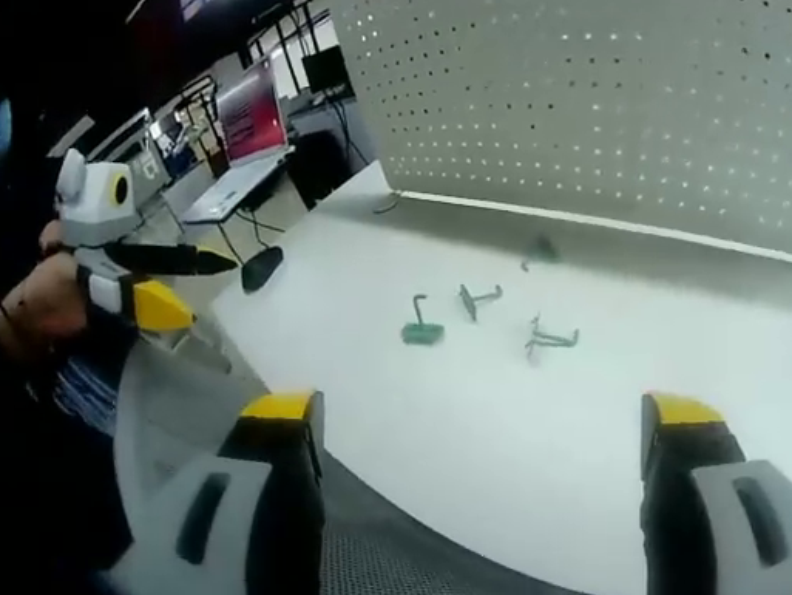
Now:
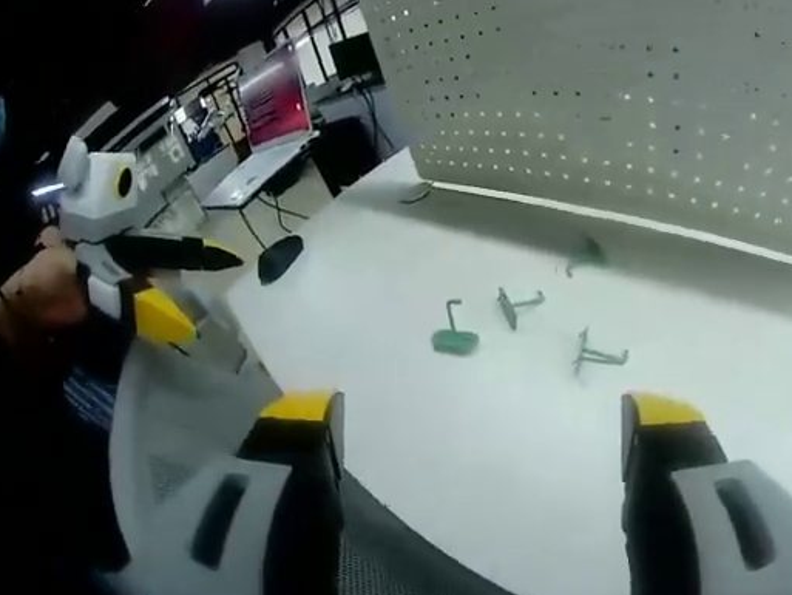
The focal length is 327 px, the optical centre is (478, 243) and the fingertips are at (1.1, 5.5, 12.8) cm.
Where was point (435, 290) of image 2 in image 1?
[403, 290]
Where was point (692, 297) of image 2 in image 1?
[644, 286]
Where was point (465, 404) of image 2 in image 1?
[432, 387]
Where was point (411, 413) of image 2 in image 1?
[384, 399]
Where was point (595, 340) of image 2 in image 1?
[546, 325]
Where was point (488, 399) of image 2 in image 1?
[452, 382]
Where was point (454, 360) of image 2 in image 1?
[421, 350]
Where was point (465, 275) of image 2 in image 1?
[430, 276]
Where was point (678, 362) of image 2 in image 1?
[628, 343]
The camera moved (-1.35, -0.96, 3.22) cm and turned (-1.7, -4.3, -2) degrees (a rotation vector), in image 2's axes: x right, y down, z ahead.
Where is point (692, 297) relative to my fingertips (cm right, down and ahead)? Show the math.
In image 1: (644, 286)
Lens distortion: too large to triangulate
Depth by eye ≈ 26.1 cm
Right of the camera ≈ 20.5 cm
Down from the camera ≈ 5.2 cm
Offset = (right, down, depth) − fingertips = (20.5, 5.2, 26.1) − (1.1, 5.5, 12.8) = (19.4, -0.3, 13.3) cm
Would closing now pinch that exact spot? no
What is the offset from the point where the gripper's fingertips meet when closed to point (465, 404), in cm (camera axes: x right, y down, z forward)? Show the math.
In image 1: (432, 387)
Lens distortion: small
Corrected for the turn = (432, 387) rotated by (1.7, 4.3, 2) degrees = (453, 373)
Shift in y = 373 − 404 = -31 px
Pixels from centre = 373 − 243 = 130 px
Depth = (focal length × move down − pixels from centre × move ahead) ÷ shift = (327 × (-0.96) − 130 × 3.22) ÷ (-31) = (-313.92 − 418.6) ÷ (-31) = -732.52 ÷ (-31) = 23.6 cm
Right of the camera ≈ -1.0 cm
Down from the camera ≈ 12.7 cm
Offset = (right, down, depth) − fingertips = (-1.0, 12.7, 23.6) − (1.1, 5.5, 12.8) = (-2.1, 7.2, 10.8) cm
Would closing now pinch that exact spot? no
